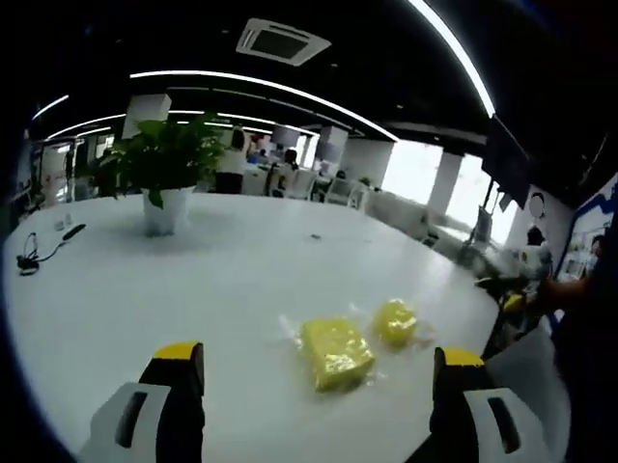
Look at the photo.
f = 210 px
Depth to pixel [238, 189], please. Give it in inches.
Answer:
It's about 99.4 in away.
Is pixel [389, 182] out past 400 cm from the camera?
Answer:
yes
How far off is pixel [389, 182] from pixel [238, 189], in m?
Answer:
Looks like 4.223 m.
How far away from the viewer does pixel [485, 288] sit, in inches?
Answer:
Roughly 26.4 in.
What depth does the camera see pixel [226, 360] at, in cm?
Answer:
Approximately 20.8 cm.
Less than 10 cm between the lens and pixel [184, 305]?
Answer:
no
